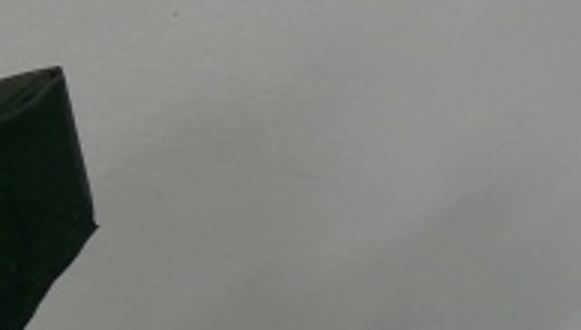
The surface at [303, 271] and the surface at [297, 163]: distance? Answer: 3.3 cm
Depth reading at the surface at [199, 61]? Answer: 21.3 cm
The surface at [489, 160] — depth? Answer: 18.7 cm
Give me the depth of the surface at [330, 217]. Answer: 18.1 cm
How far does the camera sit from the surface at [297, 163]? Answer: 19.0 cm
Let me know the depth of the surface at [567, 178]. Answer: 18.2 cm
